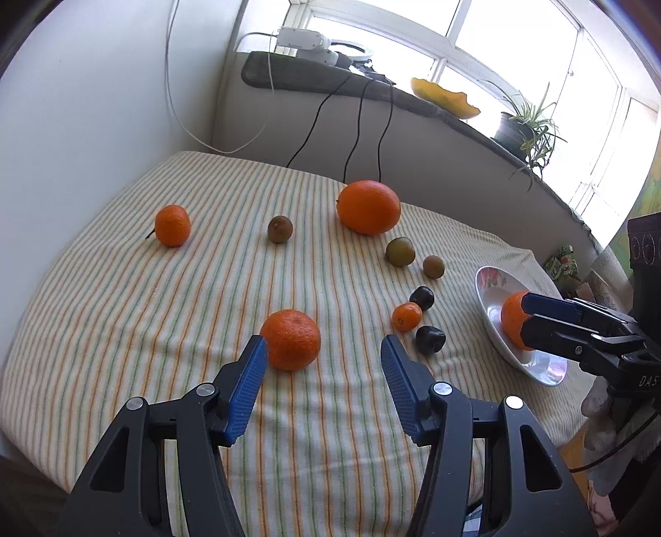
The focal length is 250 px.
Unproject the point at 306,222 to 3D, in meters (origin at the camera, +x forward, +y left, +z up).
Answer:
(0.281, 0.021, 0.058)

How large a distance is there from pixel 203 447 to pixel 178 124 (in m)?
0.447

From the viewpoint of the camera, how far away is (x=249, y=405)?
0.259 ft

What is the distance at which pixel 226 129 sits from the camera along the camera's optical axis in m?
0.454

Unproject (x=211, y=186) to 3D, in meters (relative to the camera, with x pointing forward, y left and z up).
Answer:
(0.280, 0.142, 0.109)

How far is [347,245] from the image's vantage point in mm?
272

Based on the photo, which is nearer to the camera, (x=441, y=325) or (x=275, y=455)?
(x=275, y=455)

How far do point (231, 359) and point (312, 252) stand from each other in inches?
5.29

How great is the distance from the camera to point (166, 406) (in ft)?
0.195

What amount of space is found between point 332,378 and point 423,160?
0.528 meters

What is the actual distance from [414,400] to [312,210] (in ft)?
0.862

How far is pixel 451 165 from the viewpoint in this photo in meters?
0.510

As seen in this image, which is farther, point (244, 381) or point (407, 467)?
point (407, 467)

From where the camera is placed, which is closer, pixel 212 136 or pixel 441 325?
pixel 441 325

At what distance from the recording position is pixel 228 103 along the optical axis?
0.417 meters

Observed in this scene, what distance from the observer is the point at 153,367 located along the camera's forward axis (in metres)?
0.121

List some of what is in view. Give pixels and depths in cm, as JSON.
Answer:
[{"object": "table", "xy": [124, 331], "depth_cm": 12.7}, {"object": "potted plant", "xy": [521, 128], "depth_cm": 40.7}, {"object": "windowsill", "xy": [372, 87], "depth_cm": 40.0}, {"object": "tiny mandarin", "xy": [407, 317], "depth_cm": 19.5}, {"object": "green plum", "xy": [400, 251], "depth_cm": 26.0}]

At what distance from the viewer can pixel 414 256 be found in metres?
0.265
